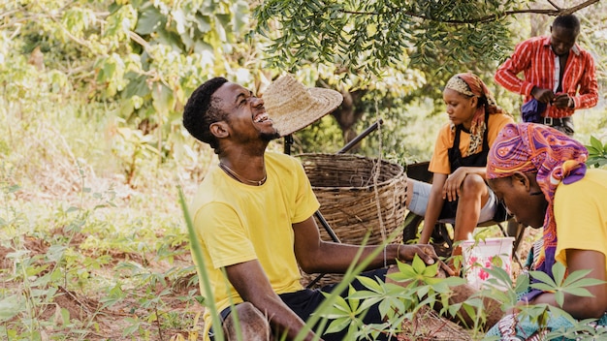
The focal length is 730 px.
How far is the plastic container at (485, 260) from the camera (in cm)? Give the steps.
Endpoints: (463, 263), (511, 263)
True size ≈ 21.8 cm
Size in the image = 511 - 463 = 48 px
Depth = focal length * true size / size in the image = 730 * 21.8 / 48 = 331.5 cm
